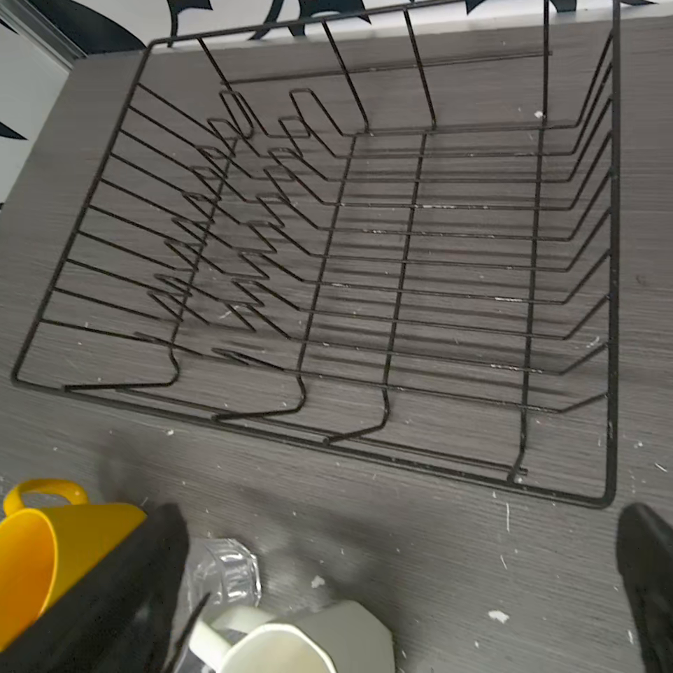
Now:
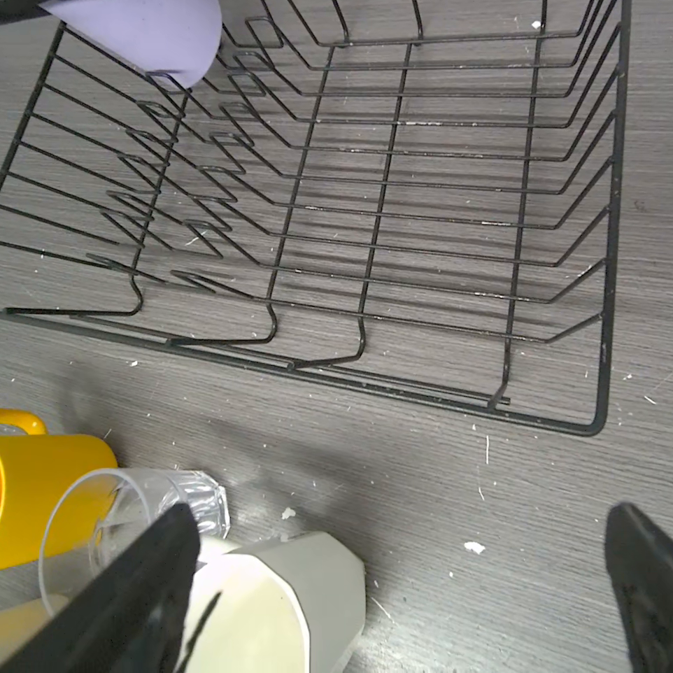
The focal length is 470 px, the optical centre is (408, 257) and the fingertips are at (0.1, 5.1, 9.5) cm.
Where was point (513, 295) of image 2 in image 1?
[526, 367]
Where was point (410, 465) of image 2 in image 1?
[433, 533]
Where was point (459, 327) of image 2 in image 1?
[478, 397]
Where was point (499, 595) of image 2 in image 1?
[524, 666]
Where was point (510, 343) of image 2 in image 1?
[526, 413]
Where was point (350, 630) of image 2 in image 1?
out of view
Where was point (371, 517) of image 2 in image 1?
[398, 585]
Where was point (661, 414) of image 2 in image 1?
out of view
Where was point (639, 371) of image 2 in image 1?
[649, 439]
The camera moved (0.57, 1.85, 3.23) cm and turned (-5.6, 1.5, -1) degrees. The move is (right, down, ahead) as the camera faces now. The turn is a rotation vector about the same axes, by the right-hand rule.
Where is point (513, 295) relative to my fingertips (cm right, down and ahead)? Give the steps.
In image 1: (526, 367)
Lens distortion: small, but non-square pixels can throw off triangulation
Depth by eye ≈ 32.1 cm
Right of the camera = (x - centre x) × depth / focal length = (513 - 408) × 32.1 / 470 = 7.2 cm
Down from the camera = (y - centre y) × depth / focal length = (295 - 257) × 32.1 / 470 = 2.6 cm
From the fingertips = (right, down, depth) - fingertips = (7.2, 2.6, 32.1) - (0.1, 5.1, 9.5) = (7.1, -2.5, 22.6) cm
Between the fingers? no
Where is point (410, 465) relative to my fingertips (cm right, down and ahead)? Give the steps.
In image 1: (433, 533)
Lens distortion: small
Without the rotation = (433, 533) rotated by (5.6, -1.5, 1) degrees = (416, 474)
Disparity in y = 474 - 465 = 9 px, too small to triangulate
Depth by eye ≈ 32.9 cm
Right of the camera ≈ 0.1 cm
Down from the camera ≈ 13.6 cm
From the fingertips = (right, down, depth) - fingertips = (0.1, 13.6, 32.9) - (0.1, 5.1, 9.5) = (0.0, 8.5, 23.4) cm
Between the fingers? no
